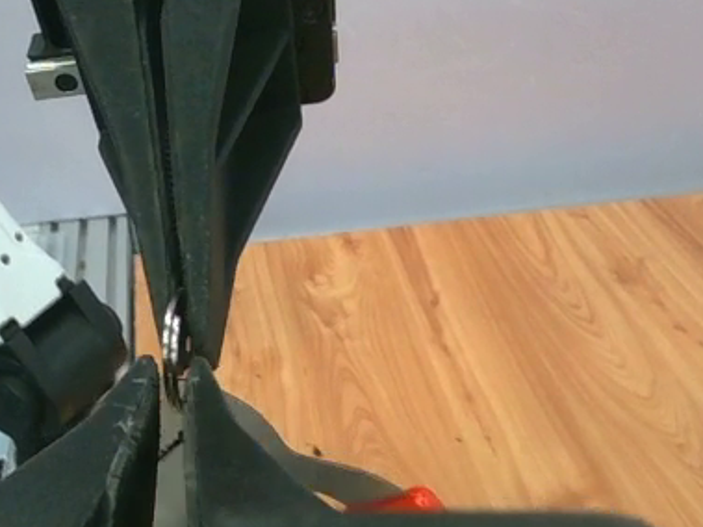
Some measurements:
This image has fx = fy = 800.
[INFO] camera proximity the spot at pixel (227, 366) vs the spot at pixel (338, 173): The spot at pixel (227, 366).
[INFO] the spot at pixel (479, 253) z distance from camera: 765 mm.
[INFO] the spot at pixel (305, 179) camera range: 817 mm.
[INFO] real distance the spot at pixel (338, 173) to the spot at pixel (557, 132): 222 mm.
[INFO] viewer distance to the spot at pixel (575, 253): 769 mm.
